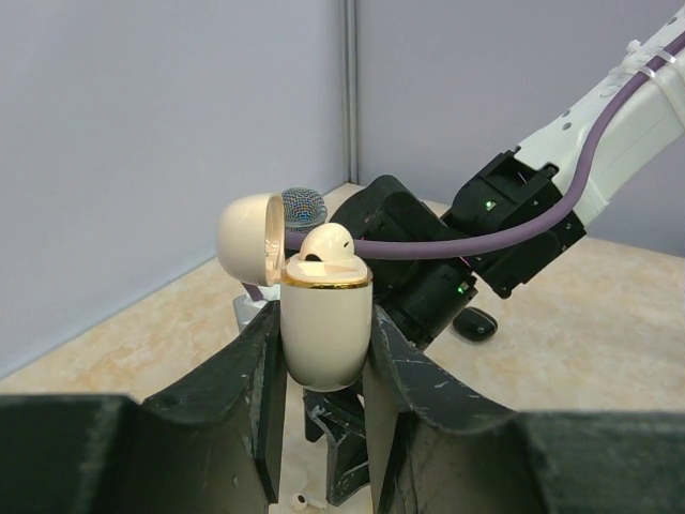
The camera depth at the spot at (x=354, y=302) is 10.4 centimeters.
From where the picture was taken, the small black case @ (x=474, y=322) is about 59.0 centimeters away.
Between the upright cream charging case @ (x=324, y=333) and the spot at (x=668, y=378), the one that comes first in depth is the upright cream charging case @ (x=324, y=333).
The camera is separated from the spot at (x=193, y=216) by 76.9 centimeters.
The camera sees the spot at (x=258, y=206) at a depth of 10.6 centimeters.
